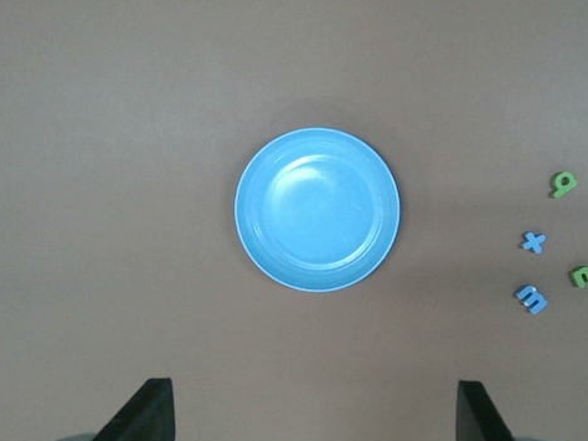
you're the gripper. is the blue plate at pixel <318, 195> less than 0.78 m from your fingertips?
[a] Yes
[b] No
a
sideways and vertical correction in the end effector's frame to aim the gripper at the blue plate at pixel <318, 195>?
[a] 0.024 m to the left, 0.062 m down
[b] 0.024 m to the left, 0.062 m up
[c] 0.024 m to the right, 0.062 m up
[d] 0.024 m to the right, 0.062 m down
b
